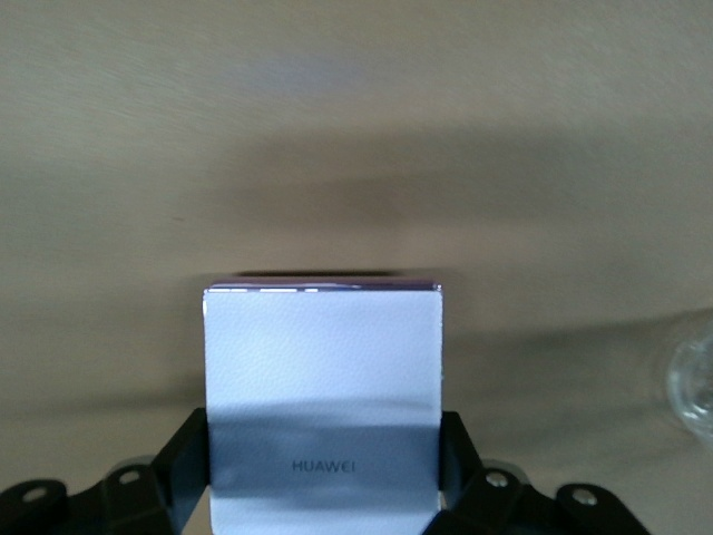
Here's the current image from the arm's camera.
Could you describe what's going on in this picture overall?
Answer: A black two-fingered gripper is positioned around a pale, leather-textured rectangular item marked HUAWEI, above a plain beige-brown surface. Soft shadows stretch across the surface, and part of a clear, rounded, glass-like object shows at the right edge.
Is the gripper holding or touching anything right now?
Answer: Yes, a pale, rectangular item with a textured face sits between its two black jaws.
Could you estimate how far the phone at (324, 390) is from the camera? Tell me briefly.
Answer: 5.3 inches.
How much distance separates the camera from point (428, 239)? Answer in a sentence.
Answer: It's 6.0 inches away.
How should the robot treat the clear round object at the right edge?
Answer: Gently, as it may be breakable.
I'd like the distance from the camera to point (474, 108). Tell me briefly.
Answer: Roughly 5.6 inches from the viewpoint.
Estimate the distance between the camera and point (626, 124). Tell me briefly.
Answer: 5.7 inches.
